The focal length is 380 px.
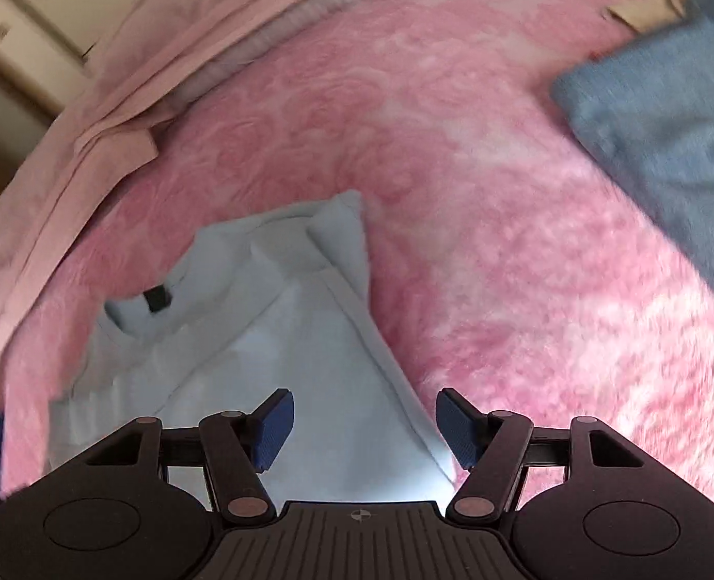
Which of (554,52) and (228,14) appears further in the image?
(228,14)

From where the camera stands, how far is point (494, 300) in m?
0.226

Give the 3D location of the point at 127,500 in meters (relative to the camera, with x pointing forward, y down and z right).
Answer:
(0.051, 0.037, -0.041)

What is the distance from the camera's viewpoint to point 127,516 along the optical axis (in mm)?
47

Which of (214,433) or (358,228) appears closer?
(214,433)

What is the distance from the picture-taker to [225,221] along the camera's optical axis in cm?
40.1

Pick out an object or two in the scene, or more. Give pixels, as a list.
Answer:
- grey-blue folded garment (681, 132)

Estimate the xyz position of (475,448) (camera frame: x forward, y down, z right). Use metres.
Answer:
(0.093, 0.042, 0.032)

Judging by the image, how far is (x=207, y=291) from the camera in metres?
0.346

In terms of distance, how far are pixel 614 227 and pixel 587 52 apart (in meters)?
0.223

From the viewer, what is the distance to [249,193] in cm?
40.1

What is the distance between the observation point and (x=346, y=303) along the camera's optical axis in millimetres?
256

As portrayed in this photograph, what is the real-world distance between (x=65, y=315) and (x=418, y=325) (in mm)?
625

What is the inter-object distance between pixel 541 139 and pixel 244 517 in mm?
308

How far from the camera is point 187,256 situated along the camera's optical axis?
0.389 m

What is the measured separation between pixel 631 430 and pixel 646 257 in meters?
0.105

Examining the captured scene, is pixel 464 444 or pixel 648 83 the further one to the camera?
pixel 648 83

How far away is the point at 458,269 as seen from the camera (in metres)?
0.248
